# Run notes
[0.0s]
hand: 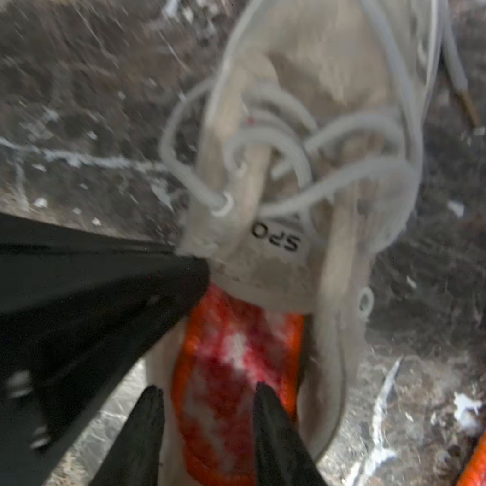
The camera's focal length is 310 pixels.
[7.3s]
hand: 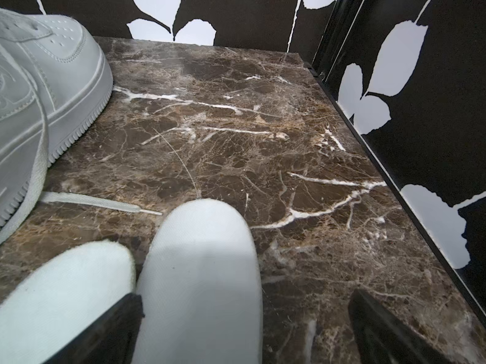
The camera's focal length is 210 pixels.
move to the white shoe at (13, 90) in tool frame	0.16 meters left, 0.08 meters up, 0.09 meters forward.
